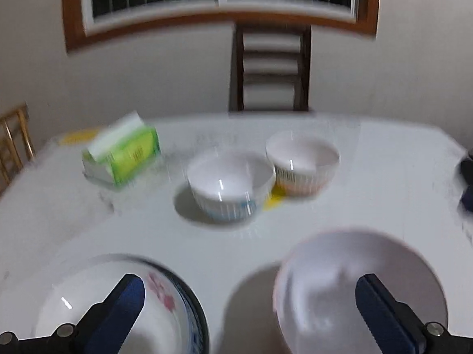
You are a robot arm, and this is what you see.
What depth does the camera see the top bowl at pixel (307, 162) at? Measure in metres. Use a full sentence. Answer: The depth at the top bowl at pixel (307, 162) is 0.427 m.
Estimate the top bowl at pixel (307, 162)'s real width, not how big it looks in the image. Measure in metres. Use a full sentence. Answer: The real width of the top bowl at pixel (307, 162) is roughly 0.096 m.
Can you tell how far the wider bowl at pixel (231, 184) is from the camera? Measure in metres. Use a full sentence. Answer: The distance between the camera and the wider bowl at pixel (231, 184) comes out to 0.381 m.
